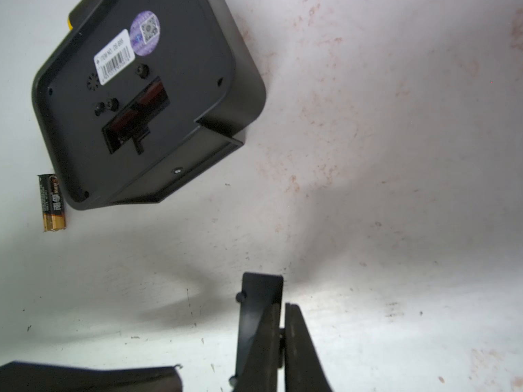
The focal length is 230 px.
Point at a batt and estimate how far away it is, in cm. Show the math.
Pixel: (52, 202)
Edge pixels: (49, 174), (55, 230)
Size in pixels = √((55 − 49)² + (230 − 174)²) = 56 px
Real size ≈ 4.8 cm
Depth = focal length × real size / size in pixels = 230 × 4.8 / 56 = 19.7 cm
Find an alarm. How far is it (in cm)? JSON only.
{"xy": [174, 70], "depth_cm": 12.4}
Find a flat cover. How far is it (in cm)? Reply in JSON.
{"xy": [259, 290], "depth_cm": 9.1}
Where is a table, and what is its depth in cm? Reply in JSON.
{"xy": [409, 194], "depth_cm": 12.2}
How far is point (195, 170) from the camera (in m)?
0.16
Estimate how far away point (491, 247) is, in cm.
11.1
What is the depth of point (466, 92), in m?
0.11
